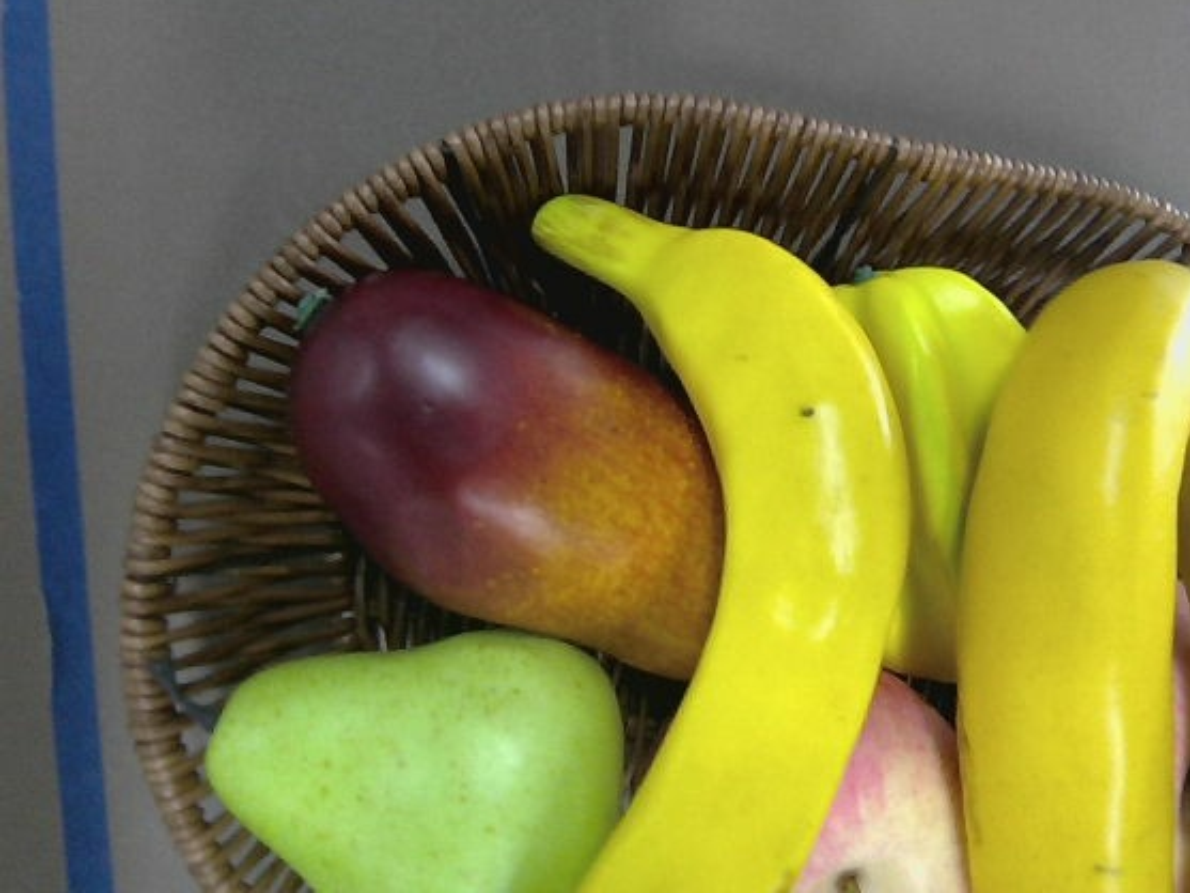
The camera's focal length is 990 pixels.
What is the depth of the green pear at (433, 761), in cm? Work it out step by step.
Real size ≈ 8.4 cm
Endpoints: (206, 761), (622, 761)
Size in pixels = 622 − 206 = 416 px
Depth = focal length × real size / size in pixels = 990 × 8.4 / 416 = 20.0 cm
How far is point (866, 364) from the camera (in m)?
0.182
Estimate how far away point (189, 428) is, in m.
0.207
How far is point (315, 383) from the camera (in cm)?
19.6
